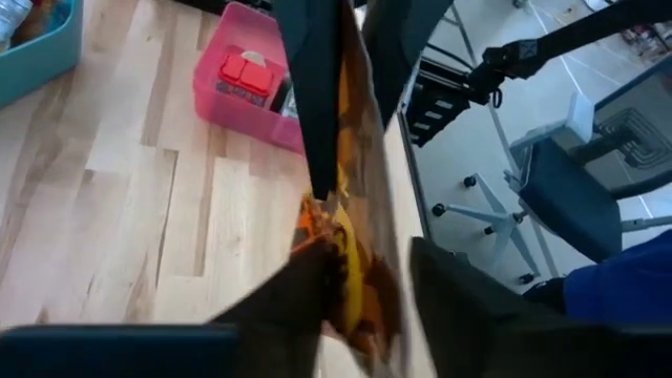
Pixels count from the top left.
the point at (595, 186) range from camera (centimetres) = 158.9
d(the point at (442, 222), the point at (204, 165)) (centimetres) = 154.2
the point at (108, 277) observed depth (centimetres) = 32.6
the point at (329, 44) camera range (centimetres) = 7.7
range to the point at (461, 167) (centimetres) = 210.9
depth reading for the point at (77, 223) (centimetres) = 33.6
